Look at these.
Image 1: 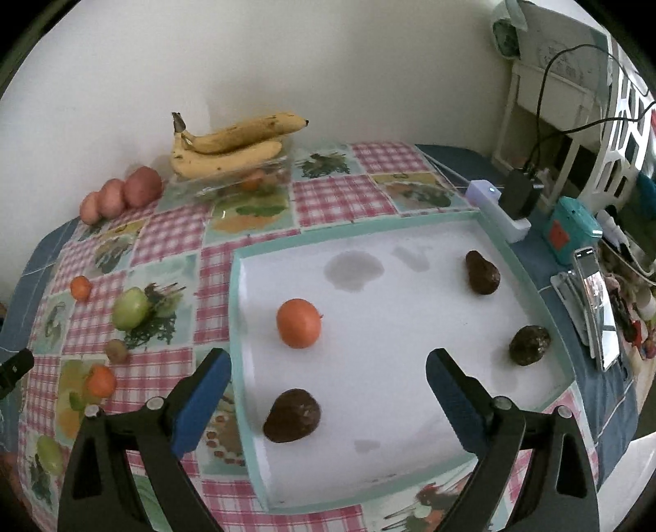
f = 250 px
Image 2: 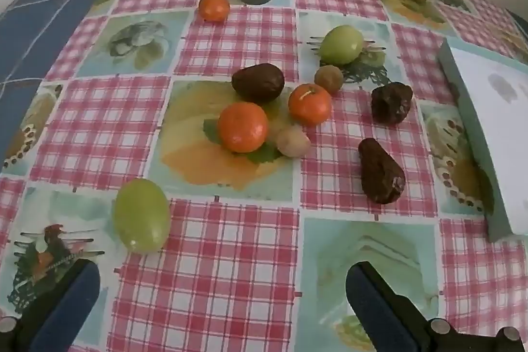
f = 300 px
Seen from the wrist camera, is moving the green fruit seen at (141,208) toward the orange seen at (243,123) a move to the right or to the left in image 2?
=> right
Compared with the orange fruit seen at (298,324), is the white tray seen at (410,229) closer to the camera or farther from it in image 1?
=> farther
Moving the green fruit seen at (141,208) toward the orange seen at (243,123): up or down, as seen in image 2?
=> up
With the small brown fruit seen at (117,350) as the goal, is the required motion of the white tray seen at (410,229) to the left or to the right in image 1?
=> left
